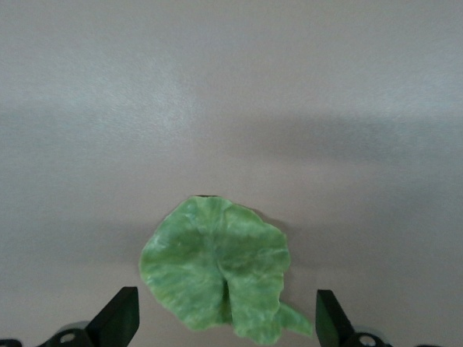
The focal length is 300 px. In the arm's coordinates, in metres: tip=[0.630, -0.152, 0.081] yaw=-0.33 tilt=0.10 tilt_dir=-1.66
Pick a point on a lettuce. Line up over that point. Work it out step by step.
Lettuce: at (216, 268)
Going straight down, the gripper lands at: (231, 253)
Offset right in the picture ≈ -0.011 m
Offset up in the picture ≈ -0.013 m
Picture right, in the arm's axes = (cos(yaw), sin(yaw)) = (cos(-0.33), sin(-0.33)) = (0.946, -0.324)
Picture up, in the arm's axes = (-sin(yaw), cos(yaw)) = (0.324, 0.946)
Move = offset right * picture right + offset up * picture up = -0.011 * (0.946, -0.324) + (-0.013) * (0.324, 0.946) = (-0.015, -0.009) m
Goal = tip + move = (0.630, -0.152) + (-0.015, -0.009) = (0.615, -0.161) m
Length of the move = sqrt((-0.015)^2 + (-0.009)^2) = 0.017 m
Lined up before moving (within 0.02 m)? 0.017 < 0.02, so yes
